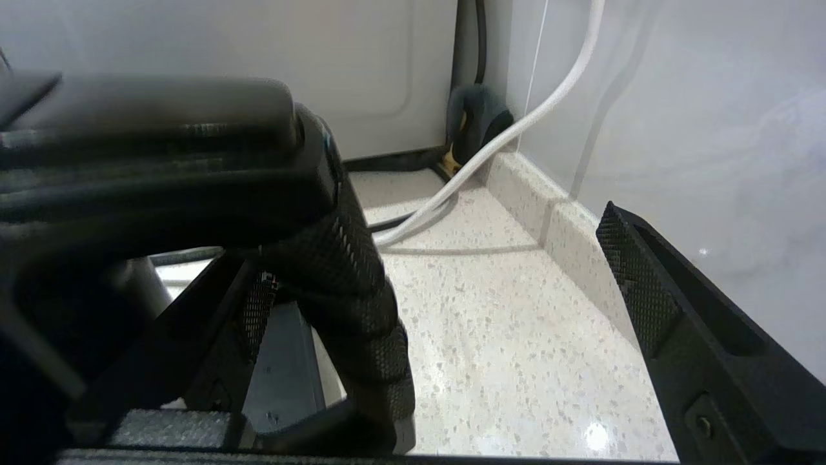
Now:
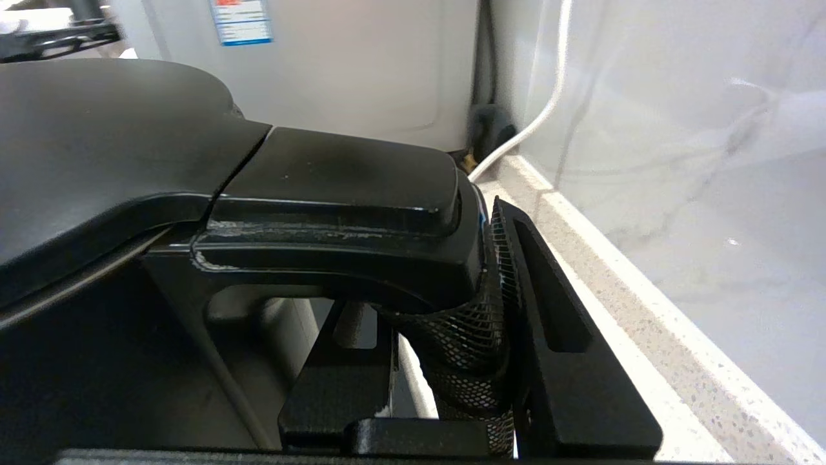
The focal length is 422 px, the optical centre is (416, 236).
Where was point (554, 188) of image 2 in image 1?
[570, 197]
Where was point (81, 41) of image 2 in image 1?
out of view
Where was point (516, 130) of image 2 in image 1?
[514, 118]
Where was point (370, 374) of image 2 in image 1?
on the gripper
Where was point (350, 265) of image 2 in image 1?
on the gripper
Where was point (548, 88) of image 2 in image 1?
[563, 56]
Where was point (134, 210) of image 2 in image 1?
moved
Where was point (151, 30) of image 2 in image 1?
out of view
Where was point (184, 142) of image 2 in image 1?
out of view
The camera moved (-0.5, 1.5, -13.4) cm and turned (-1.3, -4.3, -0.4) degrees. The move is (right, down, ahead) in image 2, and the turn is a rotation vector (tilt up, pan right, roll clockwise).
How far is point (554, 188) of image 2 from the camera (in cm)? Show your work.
In image 1: (570, 197)
Lens distortion: small
Without the rotation = (570, 197) rotated by (1.3, 4.3, 0.4) degrees = (608, 187)
Parallax in x = 608 - 554 = 54 px
Pixels from centre = 608 - 416 = 192 px
Depth = (focal length · move right - pixels from centre · move ahead) / parallax = (422 · (-0.5) - 192 · (-13.4)) / 54 = (-211 - (-2572.8)) / 54 = 2361.8 / 54 = 43.7 cm
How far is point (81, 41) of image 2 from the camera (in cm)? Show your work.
In image 1: out of view, so can't triangulate
Depth ≈ 117.2 cm
